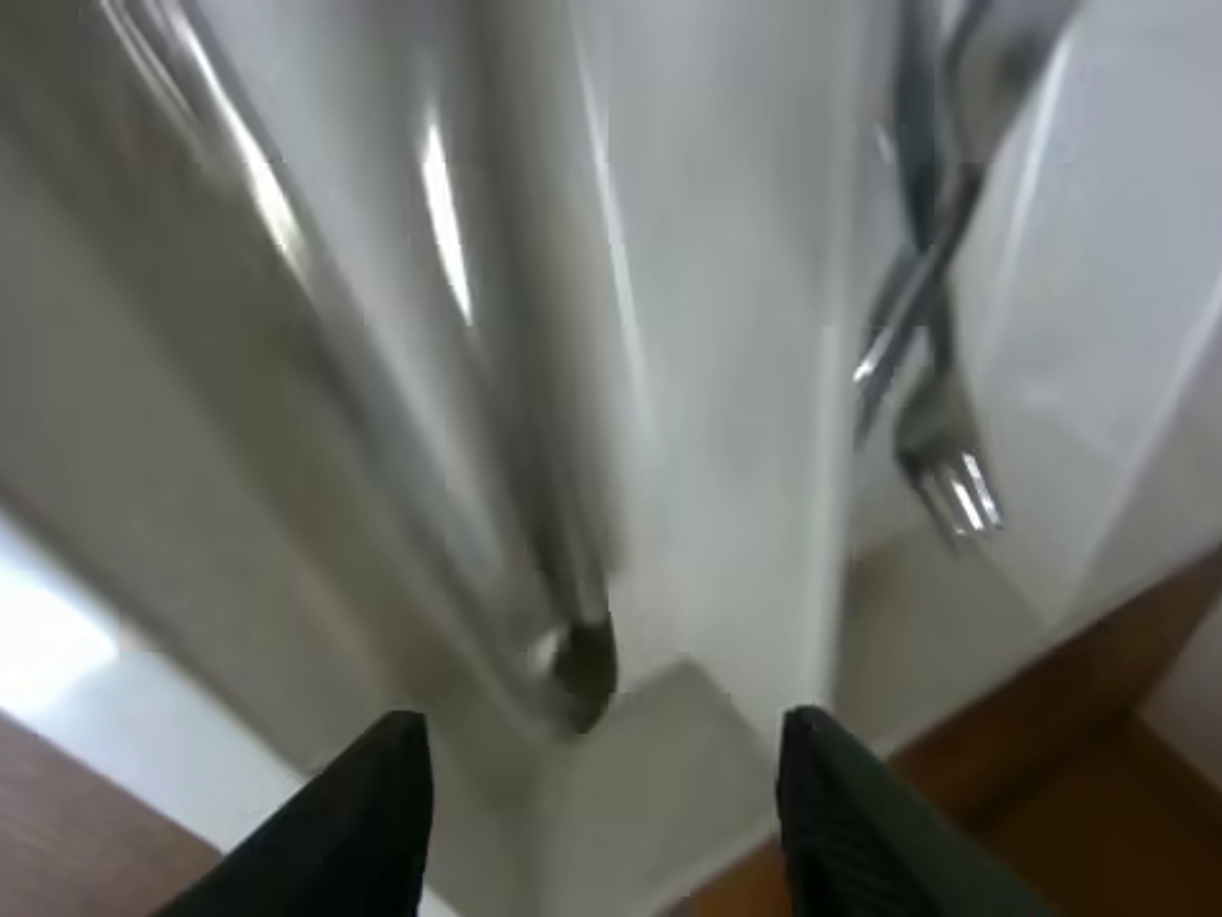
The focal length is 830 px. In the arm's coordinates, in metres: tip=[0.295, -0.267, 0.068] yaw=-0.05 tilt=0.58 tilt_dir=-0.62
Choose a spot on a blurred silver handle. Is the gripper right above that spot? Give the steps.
Blurred silver handle: at (520, 510)
Going straight down, the gripper lands at: (386, 375)
Gap right in the picture ≈ 0.022 m
Gap up in the picture ≈ -0.044 m
Picture right, in the arm's axes = (cos(yaw), sin(yaw)) = (cos(-0.05), sin(-0.05)) = (0.999, -0.050)
Picture up, in the arm's axes = (-sin(yaw), cos(yaw)) = (0.050, 0.999)
Move = gap right × picture right + gap up × picture up = 0.022 × (0.999, -0.050) + (-0.044) × (0.050, 0.999) = (0.020, -0.045) m
Goal = tip + move = (0.295, -0.267) + (0.020, -0.045) = (0.315, -0.312) m
Distance to move = √(0.020² + (-0.045)²) = 0.049 m
Lined up (within 0.02 m)? 0.049 ≥ 0.02, so no
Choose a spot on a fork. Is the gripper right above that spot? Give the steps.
Fork: at (933, 383)
Going straight down, the gripper lands at: (386, 375)
Gap right in the picture ≈ 0.143 m
Gap up in the picture ≈ -0.051 m
Picture right, in the arm's axes = (cos(yaw), sin(yaw)) = (cos(-0.05), sin(-0.05)) = (0.999, -0.050)
Picture up, in the arm's axes = (-sin(yaw), cos(yaw)) = (0.050, 0.999)
Move = gap right × picture right + gap up × picture up = 0.143 × (0.999, -0.050) + (-0.051) × (0.050, 0.999) = (0.140, -0.058) m
Goal = tip + move = (0.295, -0.267) + (0.140, -0.058) = (0.435, -0.325) m
Distance to move = √(0.140² + (-0.058)²) = 0.152 m
Lined up (within 0.02 m)? 0.152 ≥ 0.02, so no
